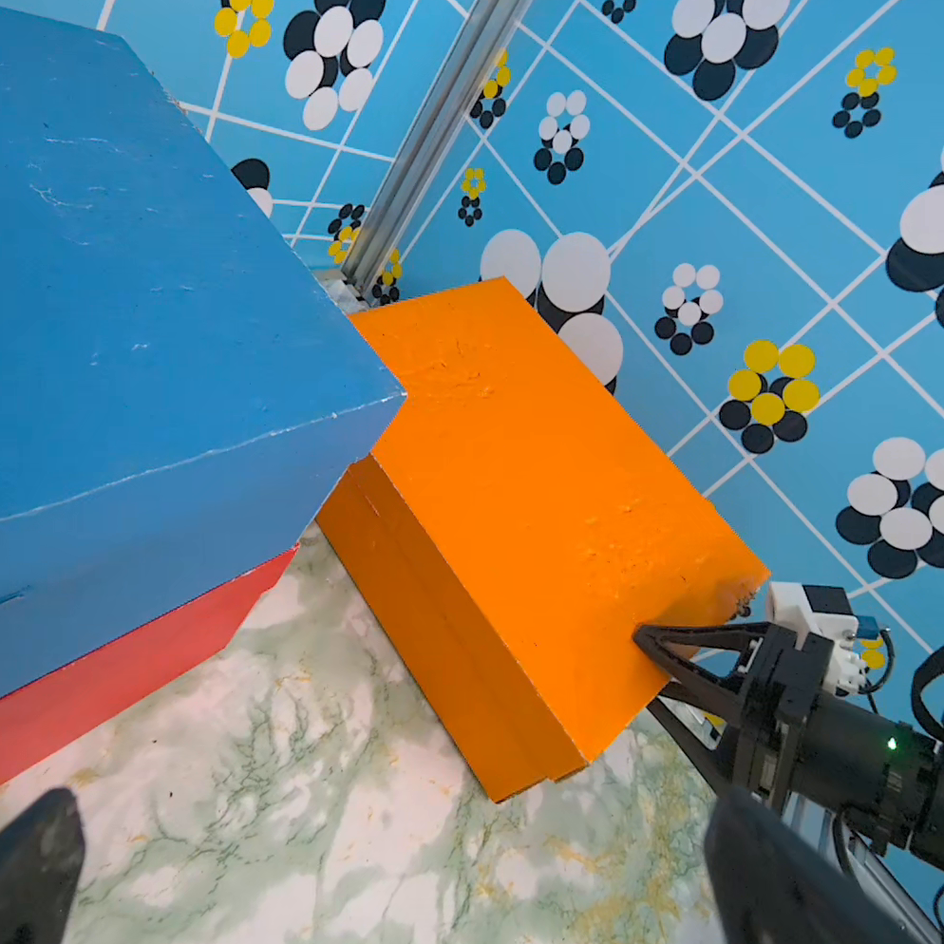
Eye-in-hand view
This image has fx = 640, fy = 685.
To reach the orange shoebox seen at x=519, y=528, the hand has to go right.
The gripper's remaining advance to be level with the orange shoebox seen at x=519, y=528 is 32 cm.
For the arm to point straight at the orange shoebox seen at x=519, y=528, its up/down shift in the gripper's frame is 15 cm down.
